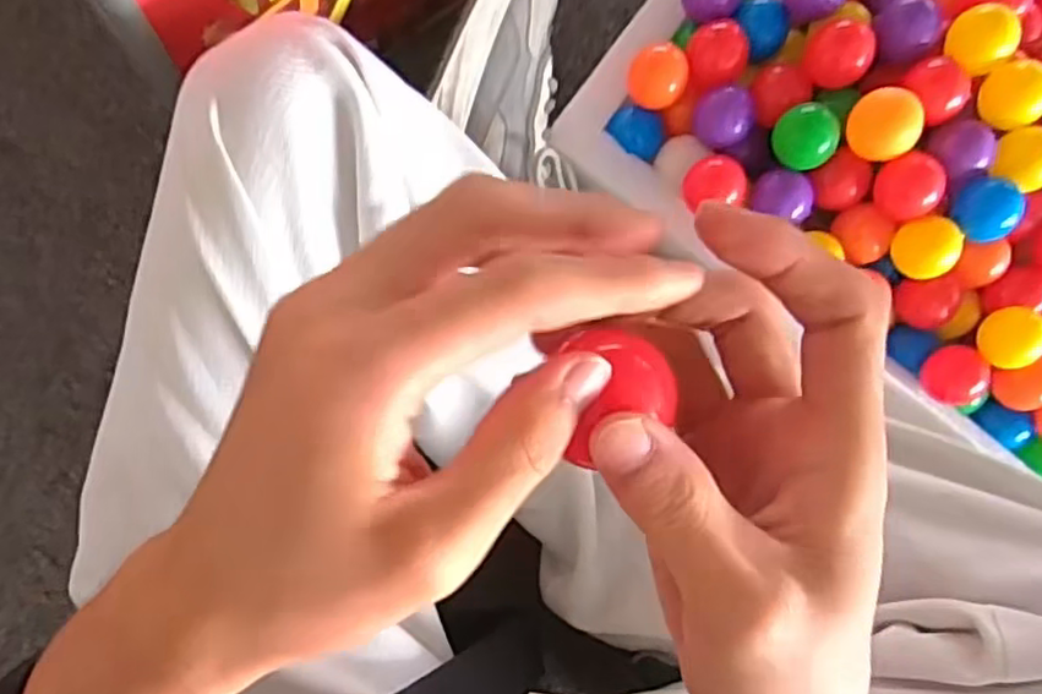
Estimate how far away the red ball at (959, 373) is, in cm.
50.7
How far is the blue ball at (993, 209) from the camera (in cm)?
47.9
